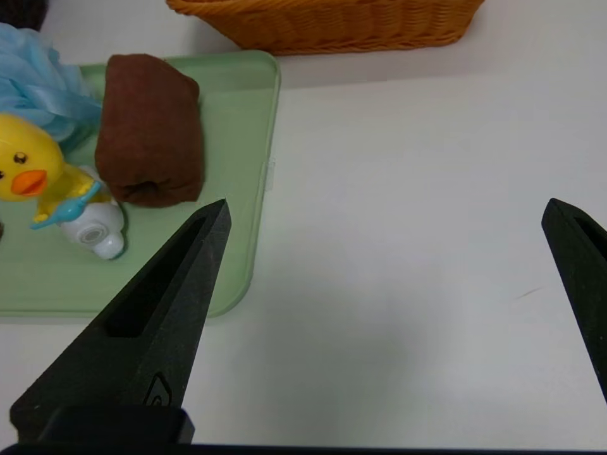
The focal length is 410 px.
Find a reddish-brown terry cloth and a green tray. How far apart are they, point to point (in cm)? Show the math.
Reddish-brown terry cloth: pixel (151, 131), depth ≈ 30.8 cm
Green tray: pixel (47, 279), depth ≈ 33.2 cm
Offset across the image ≈ 15.0 cm
Depth offset = 33.2 − 30.8 = 2.4 cm
Distance = √(offset across the image² + depth offset²) = √(15.0² + 2.4²) = 15.2 cm
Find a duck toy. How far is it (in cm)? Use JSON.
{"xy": [7, 152], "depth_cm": 25.2}
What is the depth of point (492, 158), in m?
0.33
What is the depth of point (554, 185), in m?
0.32
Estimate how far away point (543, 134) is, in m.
0.34
